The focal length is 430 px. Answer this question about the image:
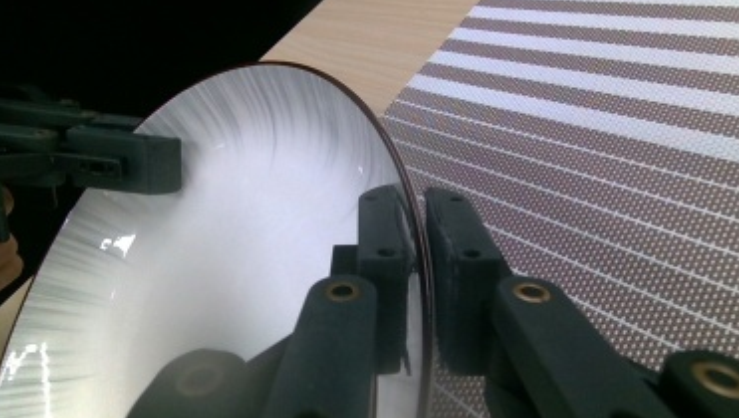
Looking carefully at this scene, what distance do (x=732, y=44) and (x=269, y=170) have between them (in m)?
0.207

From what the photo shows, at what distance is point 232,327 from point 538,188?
0.138 meters

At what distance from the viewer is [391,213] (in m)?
0.092

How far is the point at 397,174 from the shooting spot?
4.09 inches

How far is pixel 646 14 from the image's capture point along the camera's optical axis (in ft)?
0.704

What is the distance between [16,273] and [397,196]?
21.5 centimetres

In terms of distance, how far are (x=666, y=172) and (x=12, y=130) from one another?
24.9cm

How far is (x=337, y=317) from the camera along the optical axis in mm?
64

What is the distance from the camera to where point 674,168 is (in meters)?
0.164

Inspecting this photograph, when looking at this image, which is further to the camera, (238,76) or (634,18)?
(634,18)

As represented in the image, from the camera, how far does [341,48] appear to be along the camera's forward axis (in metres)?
0.308

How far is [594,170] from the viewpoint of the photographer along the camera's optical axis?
0.578ft

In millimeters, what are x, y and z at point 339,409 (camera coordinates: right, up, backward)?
(-3, -22, -49)

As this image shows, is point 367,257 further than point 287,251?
No

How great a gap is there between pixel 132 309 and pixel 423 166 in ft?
0.477

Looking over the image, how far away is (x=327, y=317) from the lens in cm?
6.4

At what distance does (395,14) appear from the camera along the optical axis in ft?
1.007

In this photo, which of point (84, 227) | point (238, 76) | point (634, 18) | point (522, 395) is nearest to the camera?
point (522, 395)

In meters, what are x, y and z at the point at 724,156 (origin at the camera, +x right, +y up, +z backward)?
(0.133, 0.020, -0.159)

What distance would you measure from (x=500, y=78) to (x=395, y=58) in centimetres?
7.6

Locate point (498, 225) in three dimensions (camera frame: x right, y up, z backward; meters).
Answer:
(0.053, -0.007, -0.178)

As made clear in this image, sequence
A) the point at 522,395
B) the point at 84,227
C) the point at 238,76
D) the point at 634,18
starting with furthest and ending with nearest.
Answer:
1. the point at 634,18
2. the point at 84,227
3. the point at 238,76
4. the point at 522,395

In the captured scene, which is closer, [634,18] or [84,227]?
[84,227]
